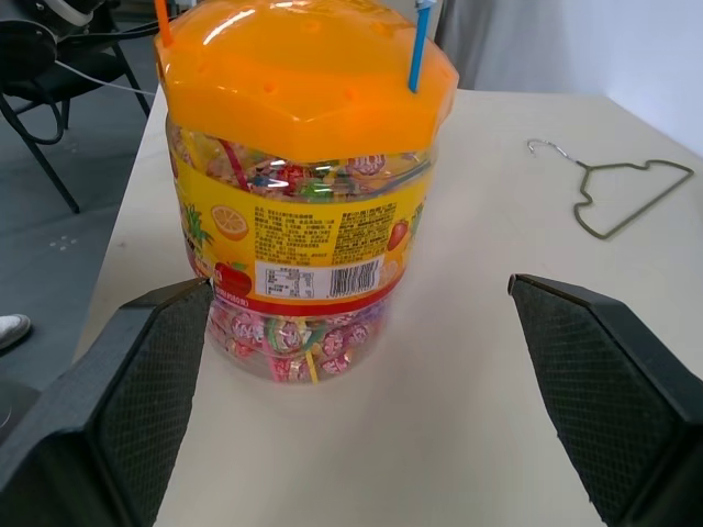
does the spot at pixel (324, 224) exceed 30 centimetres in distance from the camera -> No
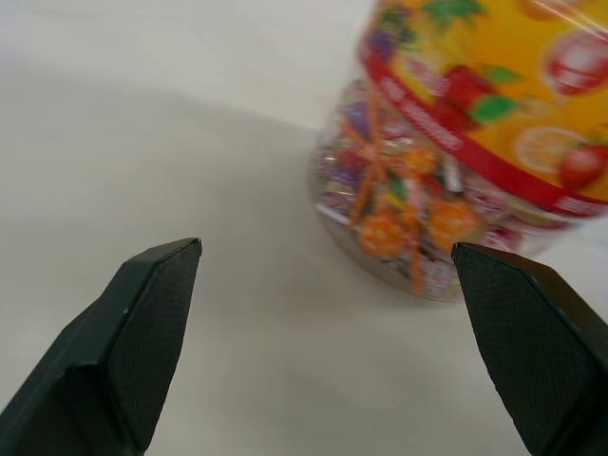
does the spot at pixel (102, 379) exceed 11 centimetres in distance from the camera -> No
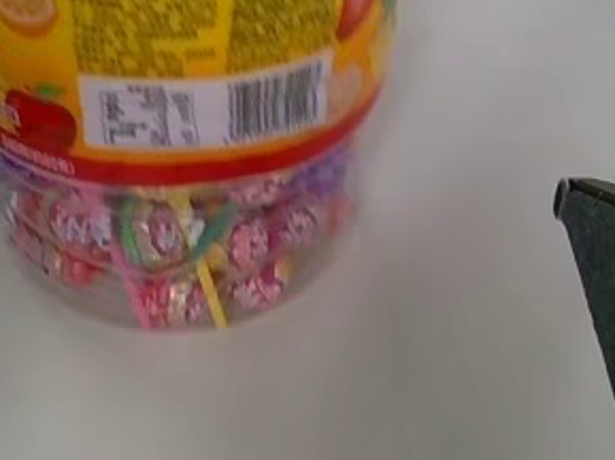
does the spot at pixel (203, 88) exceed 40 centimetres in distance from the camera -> No
